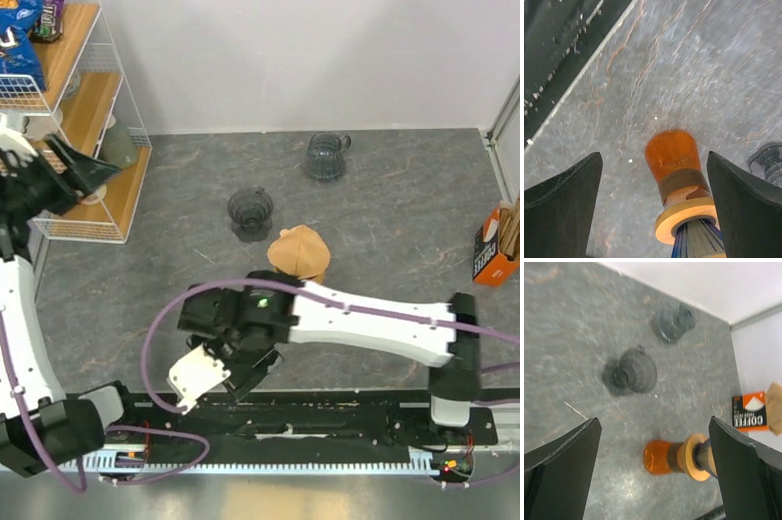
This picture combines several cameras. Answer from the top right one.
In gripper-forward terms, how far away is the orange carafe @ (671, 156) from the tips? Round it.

11 centimetres

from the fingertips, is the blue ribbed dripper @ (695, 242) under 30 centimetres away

yes

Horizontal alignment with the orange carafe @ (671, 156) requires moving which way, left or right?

right

